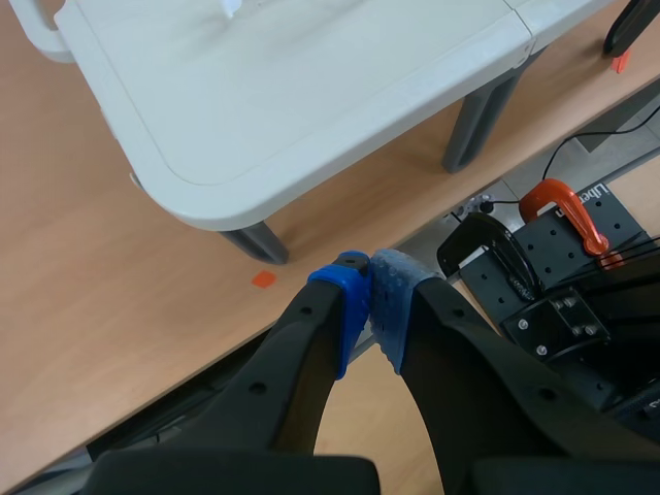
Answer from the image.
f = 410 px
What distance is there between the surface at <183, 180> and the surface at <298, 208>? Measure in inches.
About 9.0 inches.
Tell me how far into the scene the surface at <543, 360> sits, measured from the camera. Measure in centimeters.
Roughly 40.0 centimeters from the viewpoint.
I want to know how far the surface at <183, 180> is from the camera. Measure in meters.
Depth: 0.264 meters.
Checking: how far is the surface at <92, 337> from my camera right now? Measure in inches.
The camera is 18.9 inches from the surface at <92, 337>.
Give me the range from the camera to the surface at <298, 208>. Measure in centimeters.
Somewhere near 48.6 centimeters.
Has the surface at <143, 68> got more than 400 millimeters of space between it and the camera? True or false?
false
